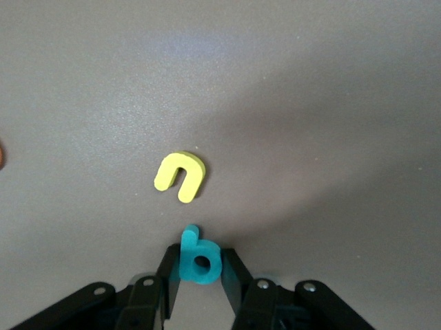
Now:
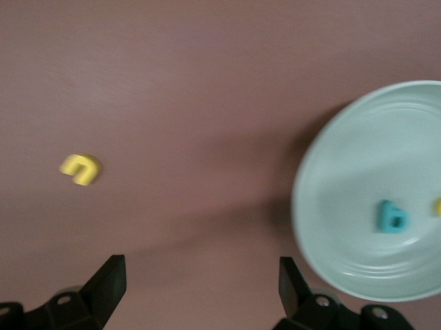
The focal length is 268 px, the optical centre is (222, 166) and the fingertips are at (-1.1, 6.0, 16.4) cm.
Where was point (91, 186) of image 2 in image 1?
[199, 202]
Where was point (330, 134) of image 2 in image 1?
out of view
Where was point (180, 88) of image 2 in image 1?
out of view
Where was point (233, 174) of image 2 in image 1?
out of view
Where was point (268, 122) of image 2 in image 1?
out of view
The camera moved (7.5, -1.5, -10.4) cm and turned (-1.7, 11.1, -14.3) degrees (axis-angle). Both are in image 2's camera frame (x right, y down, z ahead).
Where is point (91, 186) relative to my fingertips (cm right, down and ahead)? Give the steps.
Same point in image 1: (199, 202)
Lens distortion: small
With the camera's turn undone = (199, 202) rotated by (1.7, -11.1, 14.3) degrees = (138, 182)
Disparity in x = 138 - 91 = 47 px
Pixels from centre = 138 - 222 = -84 px
Depth = (focal length · move right - pixels from centre · move ahead) / disparity = (268 · 7.5 - (-84) · (-10.4)) / 47 = (2010 - 873.6) / 47 = 1136.4 / 47 = 24.2 cm
Right of the camera = (x - centre x) · depth / focal length = (91 - 222) · 24.2 / 268 = -11.8 cm
Down from the camera = (y - centre y) · depth / focal length = (186 - 166) · 24.2 / 268 = 1.8 cm
Offset = (right, down, depth) - fingertips = (-11.8, 1.8, 24.2) - (-1.1, 6.0, 16.4) = (-10.7, -4.2, 7.8) cm
Would the fingertips close on that exact spot? no
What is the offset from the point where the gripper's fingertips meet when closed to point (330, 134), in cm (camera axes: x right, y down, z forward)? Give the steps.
Same point in image 1: out of view, so can't triangulate
Depth by eye ≈ 22.2 cm
Right of the camera = (x - centre x) · depth / focal length = (330 - 222) · 22.2 / 268 = 8.9 cm
Down from the camera = (y - centre y) · depth / focal length = (134 - 166) · 22.2 / 268 = -2.7 cm
Offset = (right, down, depth) - fingertips = (8.9, -2.7, 22.2) - (-1.1, 6.0, 16.4) = (10.0, -8.7, 5.8) cm
Would the fingertips close on that exact spot? no
